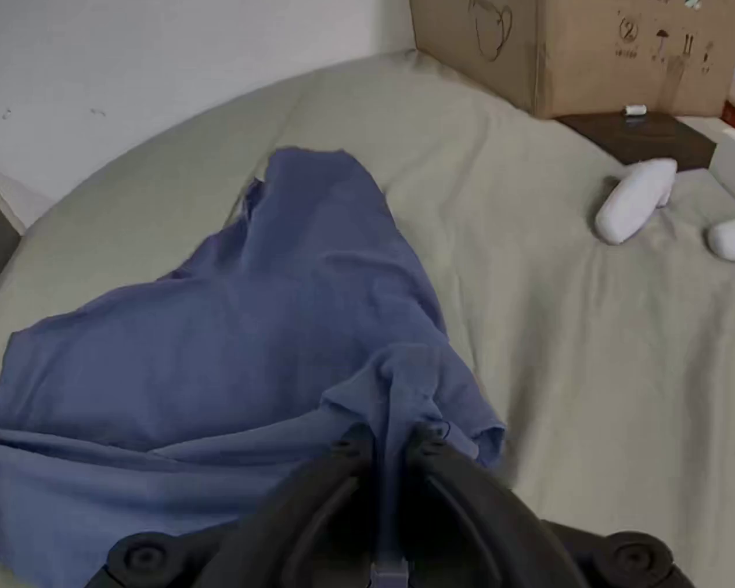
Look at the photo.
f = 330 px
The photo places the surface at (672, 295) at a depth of 173 millimetres.
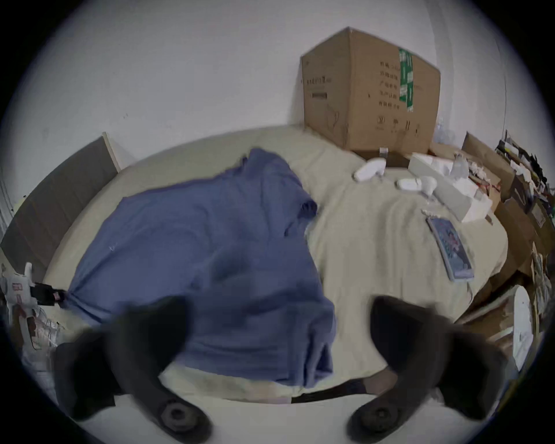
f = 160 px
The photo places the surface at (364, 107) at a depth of 442 millimetres.
